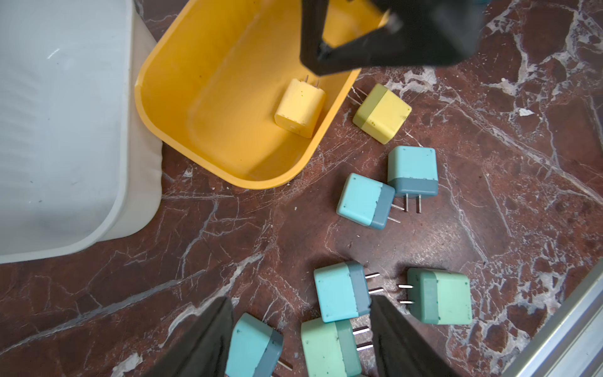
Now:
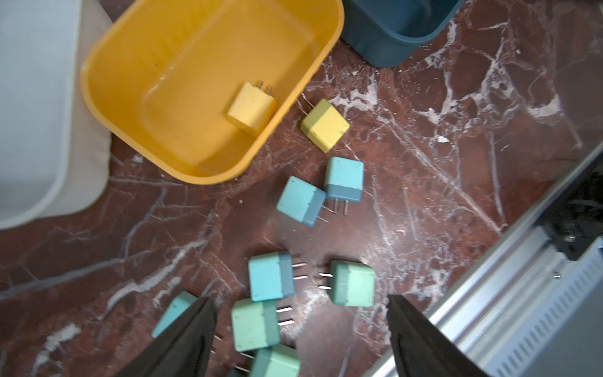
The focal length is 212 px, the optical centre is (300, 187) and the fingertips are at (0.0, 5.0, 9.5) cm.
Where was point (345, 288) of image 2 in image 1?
[435, 302]
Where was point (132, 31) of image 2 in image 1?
[178, 43]
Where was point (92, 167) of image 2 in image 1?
[147, 185]
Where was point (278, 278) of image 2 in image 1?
[351, 293]
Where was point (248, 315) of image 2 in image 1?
[321, 339]
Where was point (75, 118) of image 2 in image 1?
[131, 136]
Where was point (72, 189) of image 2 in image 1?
[130, 210]
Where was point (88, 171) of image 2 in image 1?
[144, 189]
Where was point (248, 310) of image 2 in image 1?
[320, 333]
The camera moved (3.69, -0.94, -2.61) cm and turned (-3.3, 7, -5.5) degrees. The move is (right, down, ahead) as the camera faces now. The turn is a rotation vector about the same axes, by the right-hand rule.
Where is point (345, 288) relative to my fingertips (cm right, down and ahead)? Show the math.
In image 1: (435, 302)
Lens distortion: small
With the camera's turn undone = (435, 302) rotated by (3.3, -7, 5.5) degrees = (388, 290)
Shift in x = 388 - 345 = 43 px
Pixels from centre = 388 - 300 = 88 px
Depth = (focal length * move right - pixels from centre * move ahead) / shift = (212 * 3.69 - 88 * (-2.61)) / 43 = (782.28 - (-229.68)) / 43 = 1011.96 / 43 = 23.5 cm
Right of the camera ~ 5.0 cm
Down from the camera ~ 10.5 cm
Offset = (right, down, depth) - fingertips = (5.0, 10.5, 23.5) - (0.0, 5.0, 9.5) = (5.0, 5.5, 14.0) cm
If I closed now, would that point be between the fingertips? no
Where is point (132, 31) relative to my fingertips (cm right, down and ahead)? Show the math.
In image 1: (178, 43)
Lens distortion: small
With the camera's turn undone = (178, 43) rotated by (3.3, -7, 5.5) degrees = (151, -3)
Shift in y = -3 - 31 = -34 px
Pixels from centre = -3 - 187 = -190 px
Depth = (focal length * move down - pixels from centre * move ahead) / shift = (212 * (-0.94) - (-190) * (-2.61)) / (-34) = (-199.28 - 495.9) / (-34) = -695.18 / (-34) = 20.4 cm
Right of the camera ~ -16.3 cm
Down from the camera ~ -14.1 cm
Offset = (right, down, depth) - fingertips = (-16.3, -14.1, 20.4) - (0.0, 5.0, 9.5) = (-16.3, -19.1, 10.9) cm
If I closed now, would that point be between the fingertips? no
